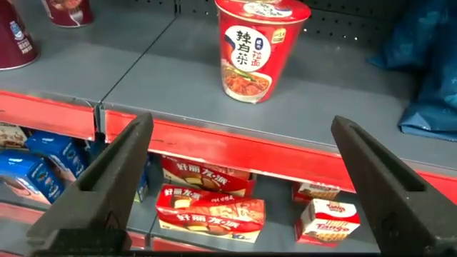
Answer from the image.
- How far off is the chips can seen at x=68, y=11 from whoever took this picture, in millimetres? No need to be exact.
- 383 millimeters
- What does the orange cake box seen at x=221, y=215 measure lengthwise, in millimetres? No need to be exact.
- 253 millimeters
